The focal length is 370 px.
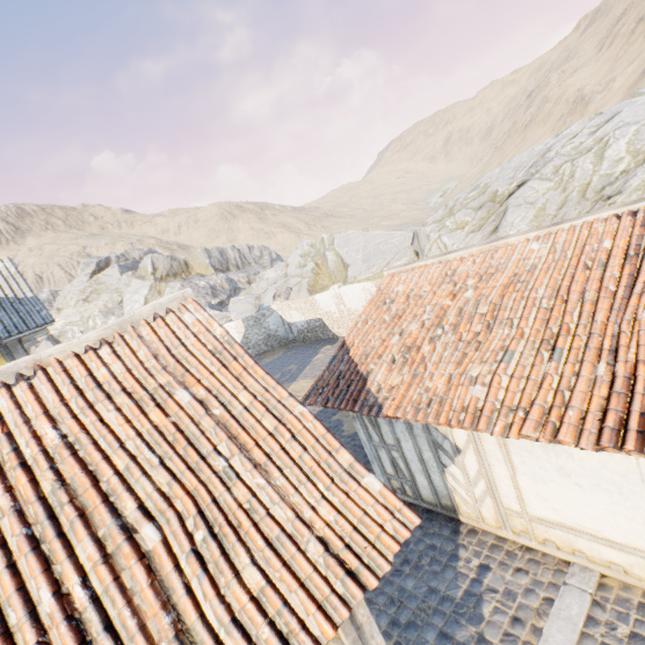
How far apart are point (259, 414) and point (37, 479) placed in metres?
2.24

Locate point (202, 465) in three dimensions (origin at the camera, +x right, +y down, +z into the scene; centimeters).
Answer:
(-125, 150, 376)

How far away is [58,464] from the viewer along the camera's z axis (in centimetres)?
358

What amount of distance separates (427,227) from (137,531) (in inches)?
727

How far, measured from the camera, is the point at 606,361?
4.29 meters

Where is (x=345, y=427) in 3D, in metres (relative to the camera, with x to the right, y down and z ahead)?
(0.75, 3.56, 12.37)

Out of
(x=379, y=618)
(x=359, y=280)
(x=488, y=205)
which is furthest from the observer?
(x=359, y=280)

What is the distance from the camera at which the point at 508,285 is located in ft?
21.0

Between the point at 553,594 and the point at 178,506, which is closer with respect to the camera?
the point at 178,506

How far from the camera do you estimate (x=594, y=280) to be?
17.3 feet

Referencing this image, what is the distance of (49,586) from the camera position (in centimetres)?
286

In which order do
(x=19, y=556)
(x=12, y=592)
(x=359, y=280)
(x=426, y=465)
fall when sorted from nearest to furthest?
(x=12, y=592) → (x=19, y=556) → (x=426, y=465) → (x=359, y=280)

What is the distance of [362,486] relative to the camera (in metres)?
3.89

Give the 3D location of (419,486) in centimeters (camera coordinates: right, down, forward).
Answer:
(202, 345, 766)

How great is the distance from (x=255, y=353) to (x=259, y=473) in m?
25.2

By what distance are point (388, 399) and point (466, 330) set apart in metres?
1.74

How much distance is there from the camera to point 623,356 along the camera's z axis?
417 centimetres

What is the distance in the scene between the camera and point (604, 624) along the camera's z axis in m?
4.79

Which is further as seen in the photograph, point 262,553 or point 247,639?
point 262,553

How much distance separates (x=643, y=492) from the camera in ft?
14.8

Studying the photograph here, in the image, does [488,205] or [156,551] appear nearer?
[156,551]

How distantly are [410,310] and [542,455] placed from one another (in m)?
3.50

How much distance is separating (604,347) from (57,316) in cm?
5845
